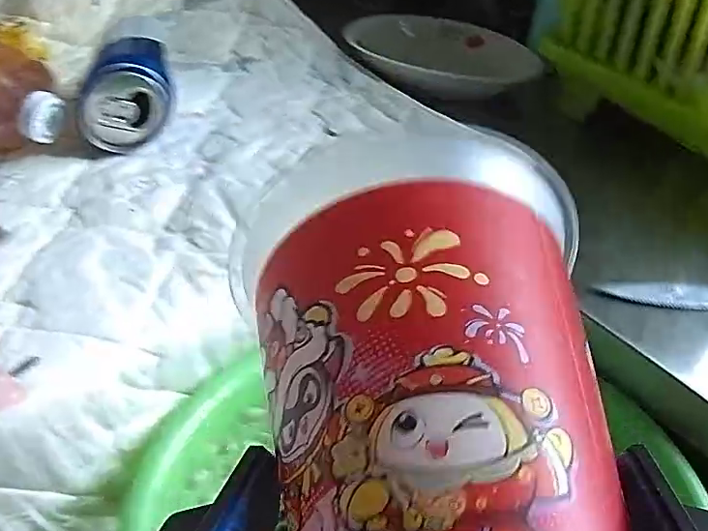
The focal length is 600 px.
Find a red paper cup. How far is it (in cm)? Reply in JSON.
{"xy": [446, 497], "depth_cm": 8.1}
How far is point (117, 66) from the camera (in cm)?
29.3
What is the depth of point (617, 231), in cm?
38.1
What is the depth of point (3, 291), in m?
0.231
